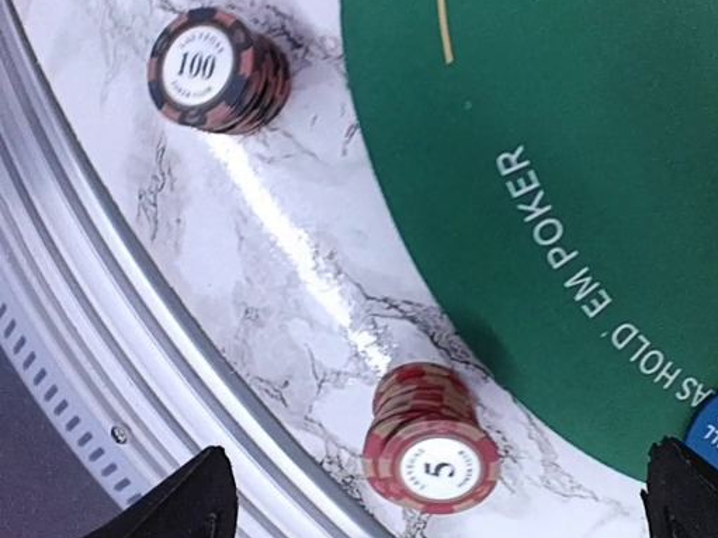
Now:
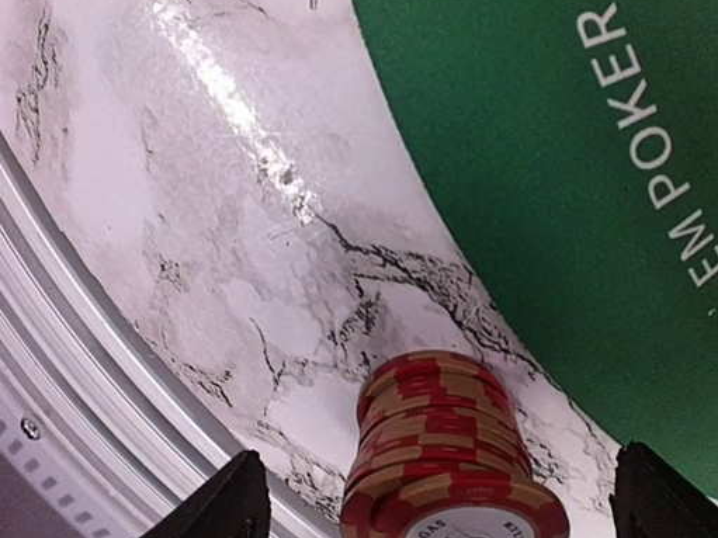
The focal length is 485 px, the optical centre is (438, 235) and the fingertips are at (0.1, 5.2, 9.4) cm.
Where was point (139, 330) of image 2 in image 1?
[225, 355]
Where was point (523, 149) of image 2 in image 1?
[468, 237]
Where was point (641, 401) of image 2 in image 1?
[562, 397]
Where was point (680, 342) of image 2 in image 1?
[584, 355]
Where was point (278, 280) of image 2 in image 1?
[324, 319]
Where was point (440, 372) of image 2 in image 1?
[424, 374]
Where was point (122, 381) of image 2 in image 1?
[204, 393]
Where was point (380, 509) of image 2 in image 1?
[385, 444]
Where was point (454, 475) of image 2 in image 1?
[426, 418]
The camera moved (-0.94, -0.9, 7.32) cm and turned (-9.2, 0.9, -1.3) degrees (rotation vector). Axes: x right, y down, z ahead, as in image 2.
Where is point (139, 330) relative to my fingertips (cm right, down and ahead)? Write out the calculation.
In image 1: (225, 355)
Lens distortion: too large to triangulate
Depth ≈ 11.7 cm
Right of the camera ≈ -8.4 cm
Down from the camera ≈ 2.7 cm
From the fingertips = (right, down, depth) - fingertips = (-8.4, 2.7, 11.7) - (0.1, 5.2, 9.4) = (-8.5, -2.5, 2.3) cm
Between the fingers? no
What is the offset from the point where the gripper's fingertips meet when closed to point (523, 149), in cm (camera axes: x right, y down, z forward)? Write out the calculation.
In image 1: (468, 237)
Lens distortion: small
With the camera's turn undone = (468, 237) rotated by (9.2, -0.9, 1.3) degrees = (462, 159)
Disparity in x = 462 - 523 = -61 px
Pixels from centre = 462 - 438 = 24 px
Depth = (focal length × move right - pixels from centre × move ahead) / disparity = (485 × (-0.94) - 24 × 7.32) / (-61) = (-455.9 - 175.68) / (-61) = -631.58 / (-61) = 10.4 cm
Right of the camera = (x - centre x) × depth / focal length = (523 - 438) × 10.4 / 485 = 1.8 cm
Down from the camera = (y - centre y) × depth / focal length = (149 - 235) × 10.4 / 485 = -1.8 cm
From the fingertips = (right, down, depth) - fingertips = (1.8, -1.8, 10.4) - (0.1, 5.2, 9.4) = (1.7, -7.0, 1.0) cm
Between the fingers? no
